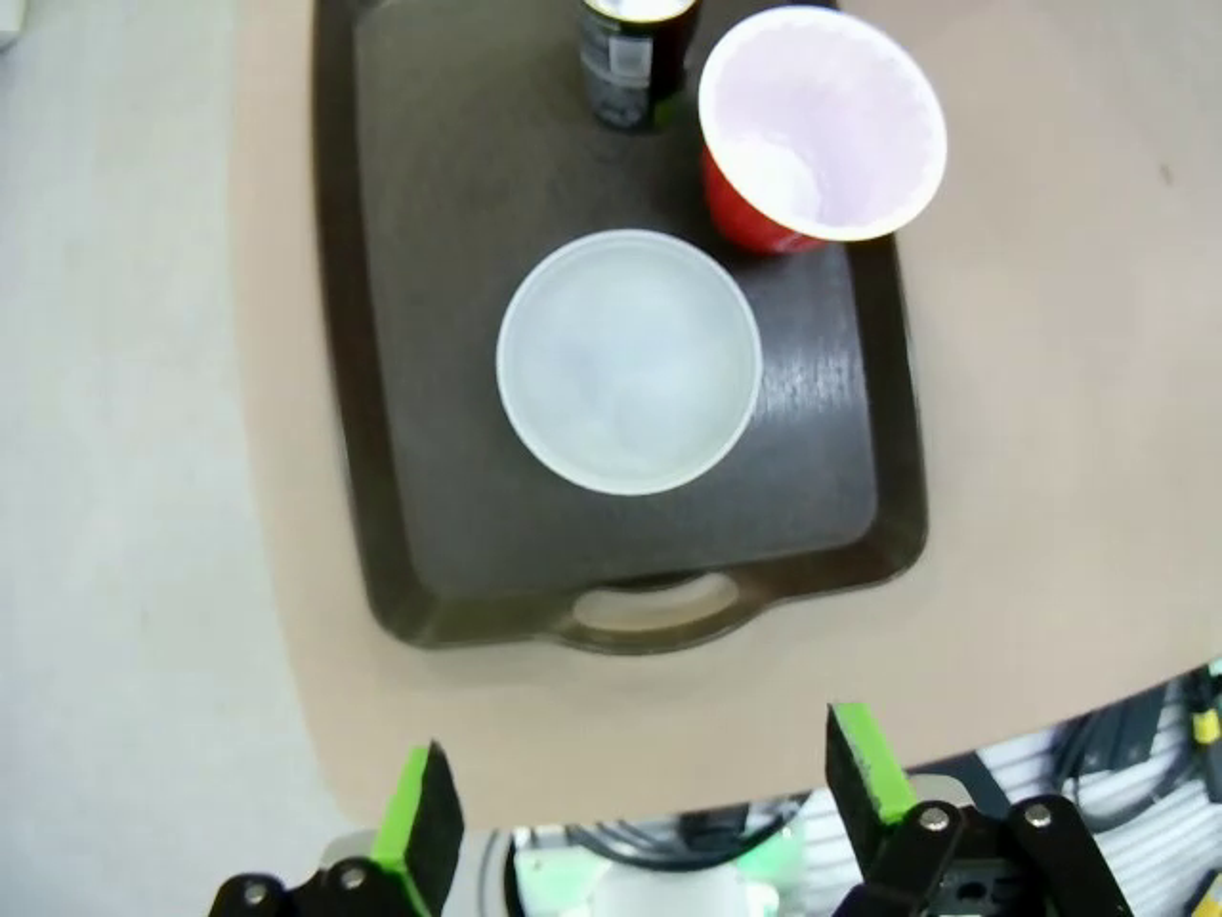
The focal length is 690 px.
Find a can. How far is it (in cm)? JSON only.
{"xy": [634, 39], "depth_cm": 22.7}
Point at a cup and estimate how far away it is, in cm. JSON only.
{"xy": [821, 115], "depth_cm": 28.1}
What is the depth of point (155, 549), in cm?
39.8
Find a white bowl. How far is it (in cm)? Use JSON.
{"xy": [631, 358], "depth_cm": 33.2}
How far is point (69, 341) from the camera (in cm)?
33.9
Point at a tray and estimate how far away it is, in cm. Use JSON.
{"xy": [464, 157], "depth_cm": 32.7}
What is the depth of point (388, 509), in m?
0.338
